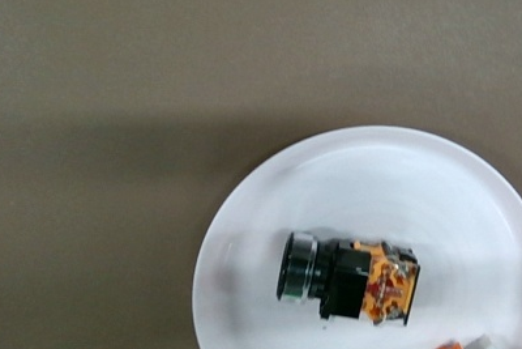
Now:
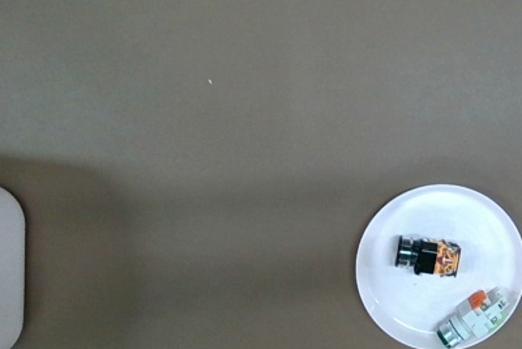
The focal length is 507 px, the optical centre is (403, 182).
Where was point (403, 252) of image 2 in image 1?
[295, 271]
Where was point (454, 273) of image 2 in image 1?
[403, 315]
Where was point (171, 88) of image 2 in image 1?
out of view
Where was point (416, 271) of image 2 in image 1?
[324, 311]
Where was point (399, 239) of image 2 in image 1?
[289, 241]
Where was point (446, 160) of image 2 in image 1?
[397, 75]
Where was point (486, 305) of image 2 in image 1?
out of view
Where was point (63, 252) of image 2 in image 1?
out of view
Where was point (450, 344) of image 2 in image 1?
out of view
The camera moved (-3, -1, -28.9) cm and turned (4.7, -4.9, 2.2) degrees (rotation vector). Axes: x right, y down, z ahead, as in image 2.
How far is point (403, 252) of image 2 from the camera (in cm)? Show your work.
In image 1: (295, 271)
Lens distortion: small
With the camera's turn undone = (295, 271) rotated by (-4.7, 4.9, -2.2) degrees = (342, 316)
Disparity in y = 316 - 252 = 64 px
Pixels from centre = 316 - 182 = 134 px
Depth = (focal length × move down - pixels from centre × move ahead) / disparity = (507 × (-1) - 134 × (-28.9)) / 64 = (-507 - (-3872.6)) / 64 = 3365.6 / 64 = 52.6 cm
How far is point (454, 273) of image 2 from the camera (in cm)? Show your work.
In image 1: (403, 315)
Lens distortion: small
With the camera's turn undone = (403, 315) rotated by (-4.7, 4.9, -2.2) degrees = (453, 360)
Disparity in y = 360 - 273 = 87 px
Pixels from centre = 360 - 182 = 178 px
Depth = (focal length × move down - pixels from centre × move ahead) / disparity = (507 × (-1) - 178 × (-28.9)) / 87 = (-507 - (-5144.2)) / 87 = 4637.2 / 87 = 53.3 cm
